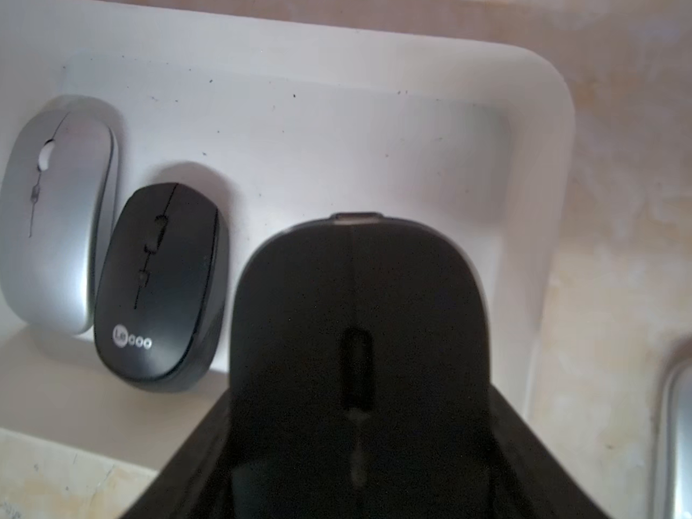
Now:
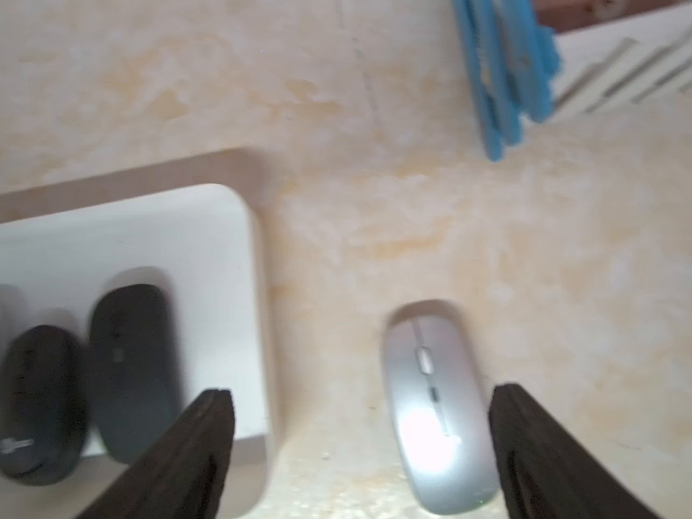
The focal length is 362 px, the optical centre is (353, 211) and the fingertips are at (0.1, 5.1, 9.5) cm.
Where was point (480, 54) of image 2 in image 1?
out of view
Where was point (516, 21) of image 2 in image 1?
out of view
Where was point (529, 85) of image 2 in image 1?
out of view
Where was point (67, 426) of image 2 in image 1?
[198, 333]
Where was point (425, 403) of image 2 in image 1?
out of view
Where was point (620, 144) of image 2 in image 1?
out of view
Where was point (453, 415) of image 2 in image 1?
out of view
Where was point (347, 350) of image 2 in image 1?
[598, 361]
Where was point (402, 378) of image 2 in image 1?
out of view
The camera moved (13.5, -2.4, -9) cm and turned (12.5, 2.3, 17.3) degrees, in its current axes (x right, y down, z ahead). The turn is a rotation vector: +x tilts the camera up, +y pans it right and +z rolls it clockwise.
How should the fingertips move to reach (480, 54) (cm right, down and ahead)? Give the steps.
Match in image 1: out of view, so can't triangulate
Depth by eye ≈ 24.4 cm
Right of the camera ≈ 8.6 cm
Down from the camera ≈ -9.9 cm
Offset = (right, down, depth) − fingertips = (8.6, -9.9, 24.4) − (0.1, 5.1, 9.5) = (8.5, -15.0, 14.9) cm
Would the fingertips close on that exact spot? no
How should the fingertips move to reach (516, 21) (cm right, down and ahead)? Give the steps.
Match in image 1: out of view, so can't triangulate
Depth by eye ≈ 17.6 cm
Right of the camera ≈ 8.0 cm
Down from the camera ≈ -8.6 cm
Offset = (right, down, depth) − fingertips = (8.0, -8.6, 17.6) − (0.1, 5.1, 9.5) = (7.9, -13.7, 8.1) cm
Would the fingertips close on that exact spot? no
